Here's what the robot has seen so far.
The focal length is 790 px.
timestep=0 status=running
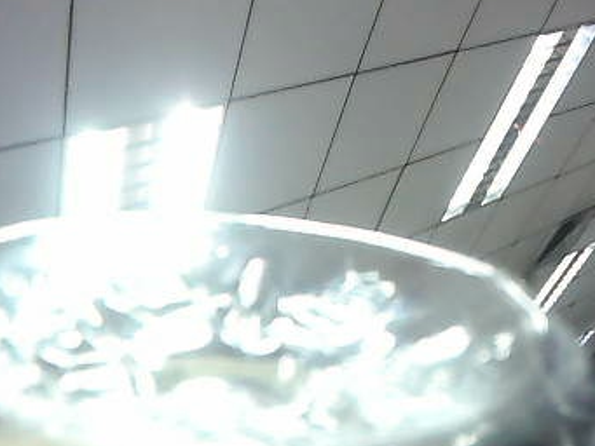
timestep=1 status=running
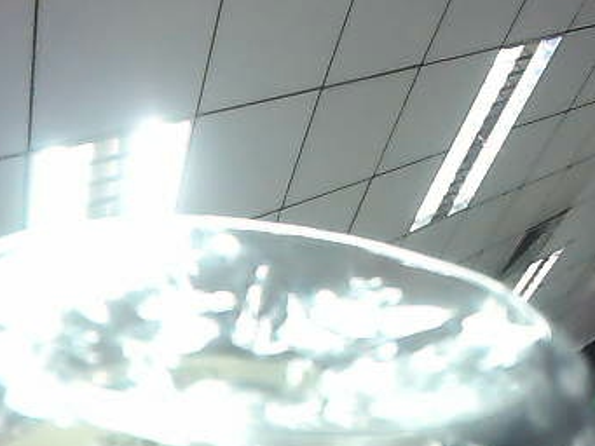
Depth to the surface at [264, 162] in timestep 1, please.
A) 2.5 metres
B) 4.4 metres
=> A) 2.5 metres
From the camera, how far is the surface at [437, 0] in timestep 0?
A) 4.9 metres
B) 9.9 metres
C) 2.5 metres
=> C) 2.5 metres
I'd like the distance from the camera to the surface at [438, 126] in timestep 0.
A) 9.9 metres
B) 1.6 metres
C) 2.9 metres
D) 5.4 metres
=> C) 2.9 metres
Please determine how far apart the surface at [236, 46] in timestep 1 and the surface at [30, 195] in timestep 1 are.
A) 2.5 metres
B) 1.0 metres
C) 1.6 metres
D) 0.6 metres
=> D) 0.6 metres
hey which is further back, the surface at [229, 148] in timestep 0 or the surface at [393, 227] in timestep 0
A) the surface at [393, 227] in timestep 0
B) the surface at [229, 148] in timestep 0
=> A) the surface at [393, 227] in timestep 0
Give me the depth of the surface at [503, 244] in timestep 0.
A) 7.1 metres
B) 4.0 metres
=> B) 4.0 metres
